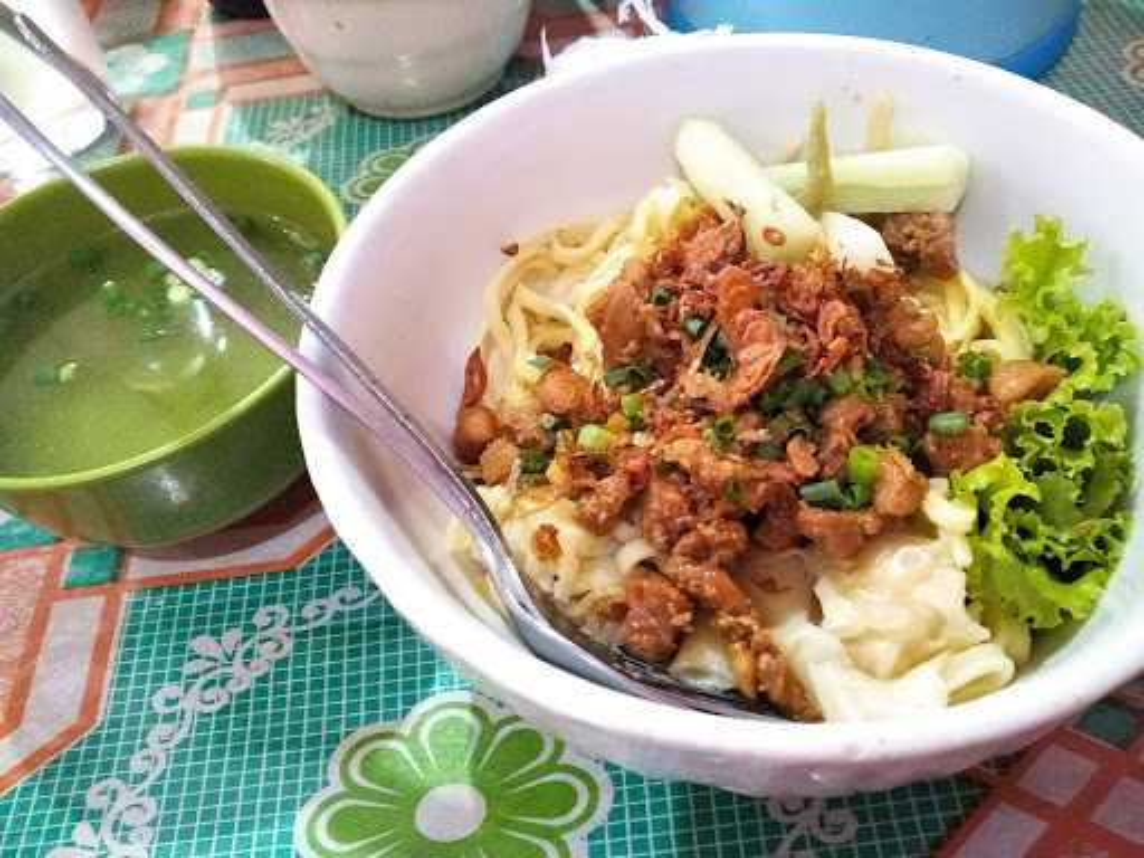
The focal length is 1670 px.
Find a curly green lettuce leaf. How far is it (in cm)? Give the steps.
Position in the image: (1033, 548)
Edge pixels: (955, 477), (1093, 606)
Span in pixels = sqrt((1093 - 955)^2 + (606 - 477)^2) = 189 px
Physical span: about 3.8 cm
Distance from the camera = focal length * physical span / span in pixels = 1670 * 3.8 / 189 = 33.6 cm
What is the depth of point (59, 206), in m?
0.45
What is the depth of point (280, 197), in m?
0.45
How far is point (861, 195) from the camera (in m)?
0.40
